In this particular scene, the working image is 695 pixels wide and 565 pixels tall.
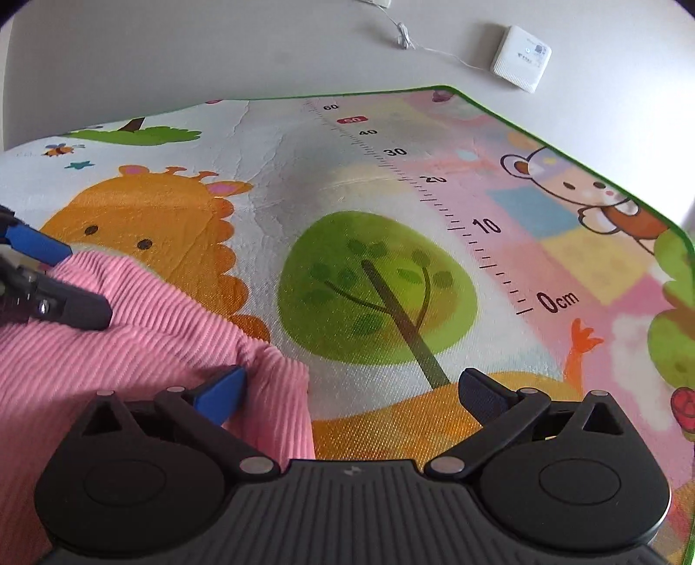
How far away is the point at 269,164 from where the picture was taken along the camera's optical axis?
391mm

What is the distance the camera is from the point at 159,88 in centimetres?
62.9

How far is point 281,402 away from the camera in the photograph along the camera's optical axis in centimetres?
12.0

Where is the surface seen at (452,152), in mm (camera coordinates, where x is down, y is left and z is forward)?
(-206, -142, 415)

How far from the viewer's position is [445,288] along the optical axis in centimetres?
21.8

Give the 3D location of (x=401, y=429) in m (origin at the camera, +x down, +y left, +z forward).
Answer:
(0.062, -0.023, 0.143)

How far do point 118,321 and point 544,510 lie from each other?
0.506 feet

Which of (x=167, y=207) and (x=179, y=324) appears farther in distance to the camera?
(x=167, y=207)

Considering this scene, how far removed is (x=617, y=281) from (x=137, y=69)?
43.32 inches

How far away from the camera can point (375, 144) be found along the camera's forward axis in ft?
1.41

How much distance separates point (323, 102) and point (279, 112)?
10.3 cm

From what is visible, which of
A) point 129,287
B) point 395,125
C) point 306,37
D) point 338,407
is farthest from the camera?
point 306,37

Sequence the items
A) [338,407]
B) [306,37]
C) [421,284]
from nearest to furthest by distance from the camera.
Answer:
1. [338,407]
2. [421,284]
3. [306,37]

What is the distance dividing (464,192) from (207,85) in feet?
2.39

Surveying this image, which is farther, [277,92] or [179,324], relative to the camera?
[277,92]

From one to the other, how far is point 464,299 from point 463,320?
0.067 ft

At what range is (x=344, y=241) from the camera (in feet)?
0.83

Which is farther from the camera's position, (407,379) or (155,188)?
(155,188)

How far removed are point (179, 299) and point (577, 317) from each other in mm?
263

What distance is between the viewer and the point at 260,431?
11.2 centimetres

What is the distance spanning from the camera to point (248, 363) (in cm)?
13.4

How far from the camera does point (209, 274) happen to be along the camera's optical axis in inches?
8.54

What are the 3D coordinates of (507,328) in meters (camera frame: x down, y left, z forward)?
(0.020, -0.102, 0.196)
